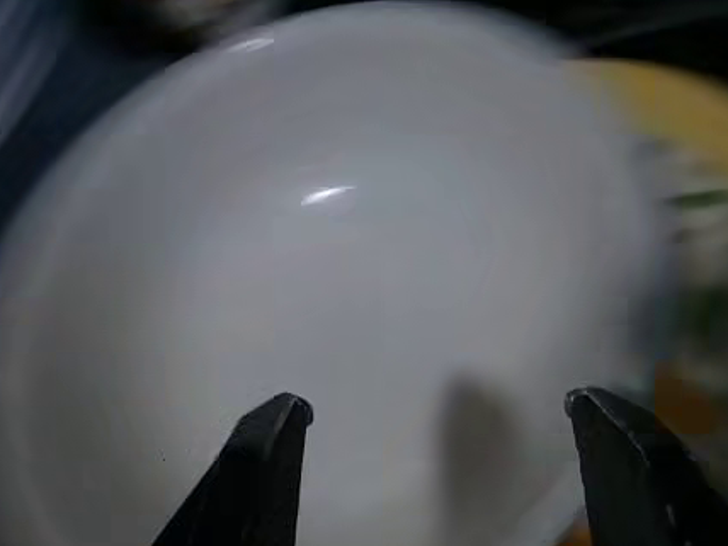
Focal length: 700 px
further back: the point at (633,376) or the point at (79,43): point at (79,43)
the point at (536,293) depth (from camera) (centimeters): 16.8
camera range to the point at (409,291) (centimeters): 18.9
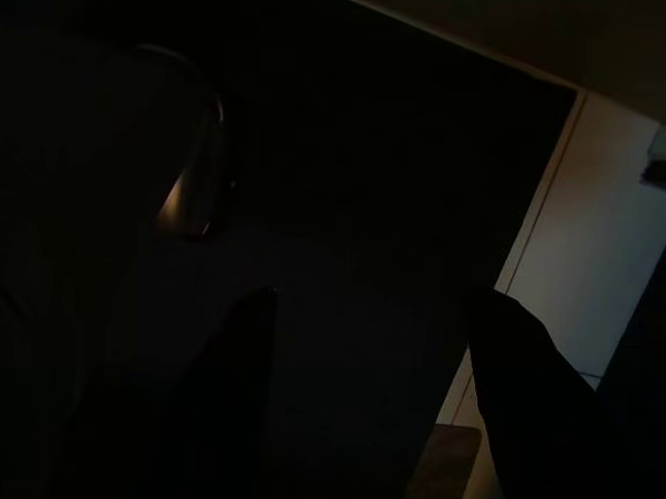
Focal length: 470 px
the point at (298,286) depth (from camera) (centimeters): 64.6
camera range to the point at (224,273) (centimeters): 62.7
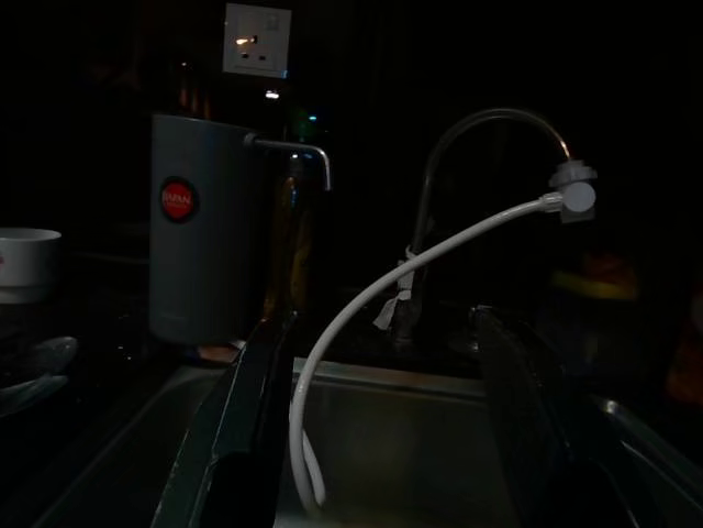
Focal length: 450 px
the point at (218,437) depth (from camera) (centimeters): 6.6
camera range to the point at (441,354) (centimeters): 55.2
